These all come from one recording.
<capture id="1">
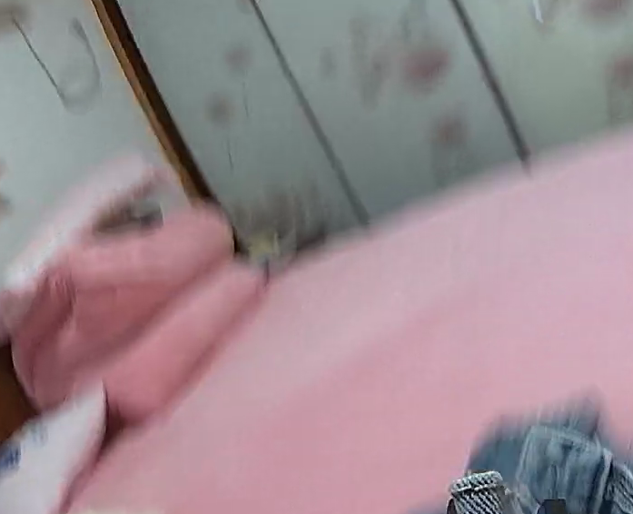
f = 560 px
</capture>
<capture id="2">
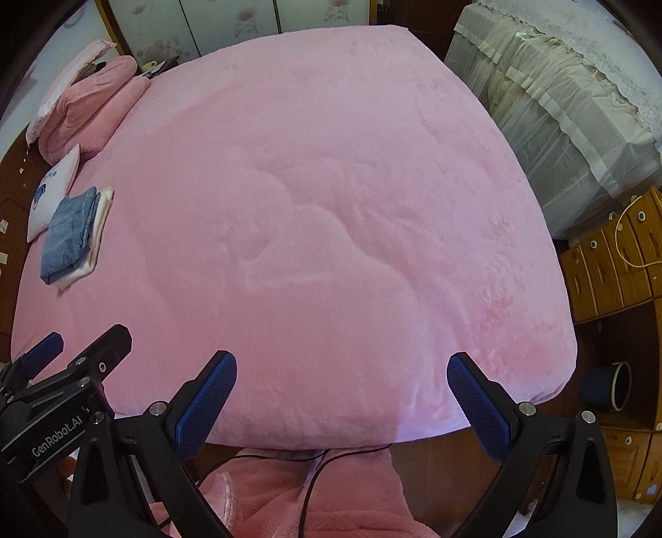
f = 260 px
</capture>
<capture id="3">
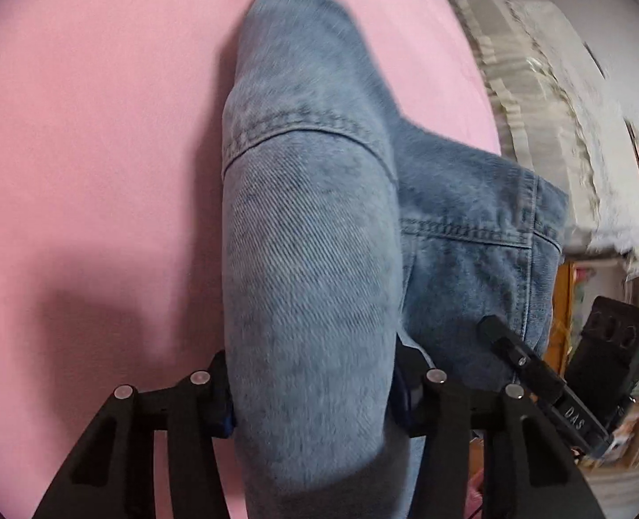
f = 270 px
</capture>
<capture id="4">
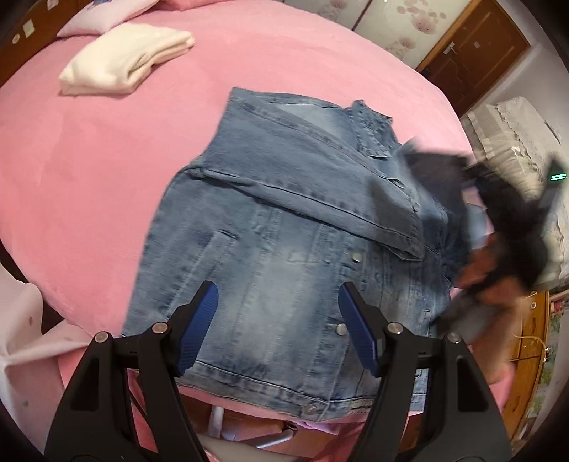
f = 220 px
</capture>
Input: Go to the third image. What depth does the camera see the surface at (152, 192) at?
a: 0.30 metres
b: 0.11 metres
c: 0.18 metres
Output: b
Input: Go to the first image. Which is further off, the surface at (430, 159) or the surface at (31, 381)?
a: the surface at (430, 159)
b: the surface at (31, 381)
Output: a
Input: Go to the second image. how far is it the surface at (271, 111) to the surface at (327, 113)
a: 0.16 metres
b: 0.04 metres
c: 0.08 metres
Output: a
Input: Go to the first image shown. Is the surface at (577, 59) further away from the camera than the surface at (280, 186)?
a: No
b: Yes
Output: a
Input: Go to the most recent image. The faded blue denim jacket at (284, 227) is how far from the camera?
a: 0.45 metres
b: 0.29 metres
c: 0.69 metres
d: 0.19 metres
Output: b
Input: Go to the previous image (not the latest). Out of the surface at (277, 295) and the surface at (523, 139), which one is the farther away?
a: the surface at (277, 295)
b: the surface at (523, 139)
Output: b
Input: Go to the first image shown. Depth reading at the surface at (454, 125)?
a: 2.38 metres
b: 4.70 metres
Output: a
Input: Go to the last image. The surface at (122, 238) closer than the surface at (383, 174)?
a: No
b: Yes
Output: b
